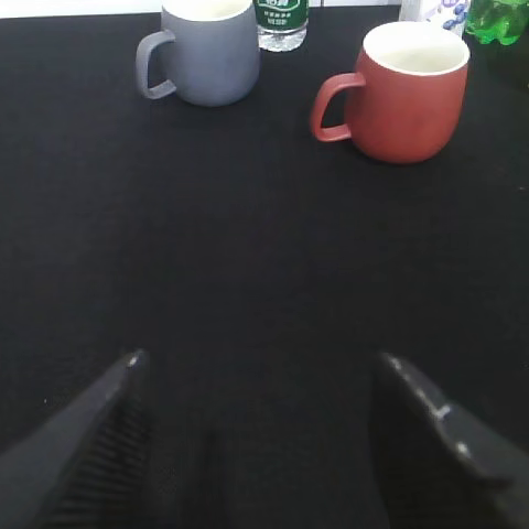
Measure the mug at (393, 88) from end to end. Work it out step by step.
Actual span: about 11.2 cm
Edge pixels: (371, 157), (415, 22)
Span in the image = sqrt((415 - 371)^2 + (157 - 22)^2) = 142 px
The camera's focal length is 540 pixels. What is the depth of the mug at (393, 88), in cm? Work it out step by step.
Depth = focal length * actual span / span in the image = 540 * 11.2 / 142 = 42.6 cm
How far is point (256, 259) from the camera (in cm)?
37.1
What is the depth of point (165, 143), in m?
0.46
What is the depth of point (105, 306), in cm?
34.6
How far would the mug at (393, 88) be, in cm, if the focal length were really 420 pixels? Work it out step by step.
Depth = focal length * actual span / span in the image = 420 * 11.2 / 142 = 33.1 cm
